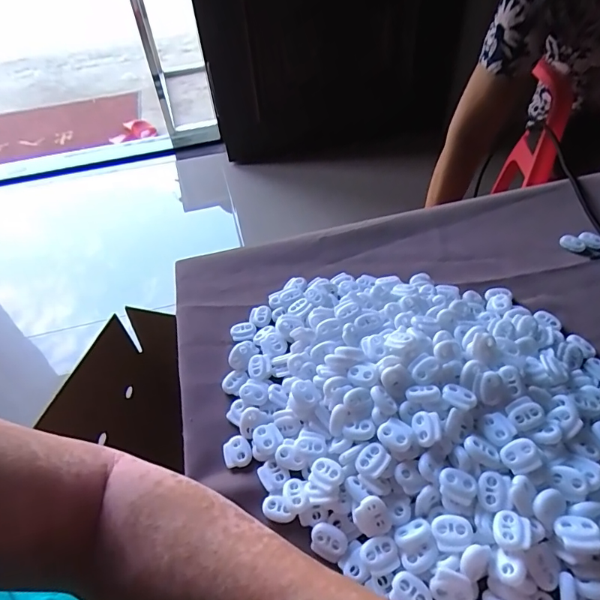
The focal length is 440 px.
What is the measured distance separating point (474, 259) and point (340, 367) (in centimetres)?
19.4

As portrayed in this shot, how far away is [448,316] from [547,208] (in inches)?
8.39

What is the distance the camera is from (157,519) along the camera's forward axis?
0.748ft

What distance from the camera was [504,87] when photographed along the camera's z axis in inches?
26.85

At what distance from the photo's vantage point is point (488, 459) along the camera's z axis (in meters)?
0.270

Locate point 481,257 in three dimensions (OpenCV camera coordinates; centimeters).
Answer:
(17.4, -4.1, 42.3)

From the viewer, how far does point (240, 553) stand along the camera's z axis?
217 mm

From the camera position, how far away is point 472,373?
0.967 ft

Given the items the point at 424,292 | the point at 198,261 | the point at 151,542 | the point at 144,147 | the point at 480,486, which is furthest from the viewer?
the point at 144,147

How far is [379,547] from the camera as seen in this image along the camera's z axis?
25.5cm

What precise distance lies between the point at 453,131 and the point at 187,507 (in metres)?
0.719

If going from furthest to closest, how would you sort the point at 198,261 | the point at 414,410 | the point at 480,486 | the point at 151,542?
1. the point at 198,261
2. the point at 414,410
3. the point at 480,486
4. the point at 151,542

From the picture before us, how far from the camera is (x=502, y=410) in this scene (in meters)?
0.287

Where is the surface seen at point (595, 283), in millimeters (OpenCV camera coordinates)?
(262, -14, 392)

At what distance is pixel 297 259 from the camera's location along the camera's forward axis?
1.450 feet

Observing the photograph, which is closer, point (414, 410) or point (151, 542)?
point (151, 542)

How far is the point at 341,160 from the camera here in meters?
1.810

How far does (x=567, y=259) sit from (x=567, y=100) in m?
0.485

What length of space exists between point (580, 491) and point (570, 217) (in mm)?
291

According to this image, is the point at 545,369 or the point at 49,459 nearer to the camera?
the point at 49,459

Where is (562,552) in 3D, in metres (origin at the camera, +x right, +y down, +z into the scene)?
(0.145, 0.140, 0.244)

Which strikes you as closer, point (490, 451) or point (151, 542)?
point (151, 542)

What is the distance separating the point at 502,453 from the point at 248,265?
0.912ft
